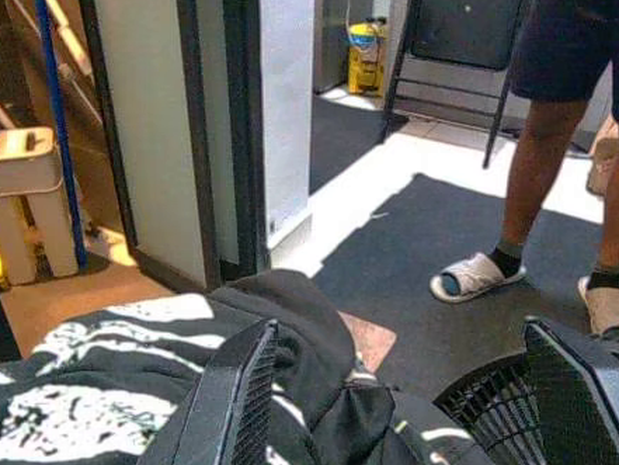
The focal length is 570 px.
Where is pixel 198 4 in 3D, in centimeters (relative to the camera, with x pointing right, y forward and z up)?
(-18.3, 97.1, 37.7)

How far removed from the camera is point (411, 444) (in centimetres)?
27.3

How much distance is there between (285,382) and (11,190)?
3.989 feet

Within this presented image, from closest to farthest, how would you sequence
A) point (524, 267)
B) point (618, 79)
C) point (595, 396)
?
point (595, 396)
point (618, 79)
point (524, 267)

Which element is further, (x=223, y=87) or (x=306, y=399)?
(x=223, y=87)

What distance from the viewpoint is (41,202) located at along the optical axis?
131.8 centimetres

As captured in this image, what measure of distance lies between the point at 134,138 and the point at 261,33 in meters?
0.324

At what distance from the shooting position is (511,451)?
1.183 feet

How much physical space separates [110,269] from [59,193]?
0.680 feet

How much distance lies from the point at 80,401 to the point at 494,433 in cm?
27.4

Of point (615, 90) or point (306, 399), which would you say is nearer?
point (306, 399)

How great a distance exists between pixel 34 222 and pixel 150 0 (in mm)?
642

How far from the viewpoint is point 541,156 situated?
3.749ft

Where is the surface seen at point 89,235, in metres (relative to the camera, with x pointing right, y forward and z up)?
(-0.571, 1.508, -0.009)

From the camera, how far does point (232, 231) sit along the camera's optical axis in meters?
1.214

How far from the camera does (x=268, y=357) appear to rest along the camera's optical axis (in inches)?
4.08

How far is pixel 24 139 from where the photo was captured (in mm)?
1322

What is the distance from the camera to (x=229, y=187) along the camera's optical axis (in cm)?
116.1

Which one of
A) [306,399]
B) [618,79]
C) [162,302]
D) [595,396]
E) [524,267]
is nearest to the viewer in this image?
[595,396]

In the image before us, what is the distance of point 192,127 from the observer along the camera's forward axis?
3.336ft

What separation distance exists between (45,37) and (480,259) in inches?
42.35

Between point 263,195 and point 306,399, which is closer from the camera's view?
point 306,399

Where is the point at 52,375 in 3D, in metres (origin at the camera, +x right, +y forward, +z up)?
(-0.094, 0.210, -0.053)
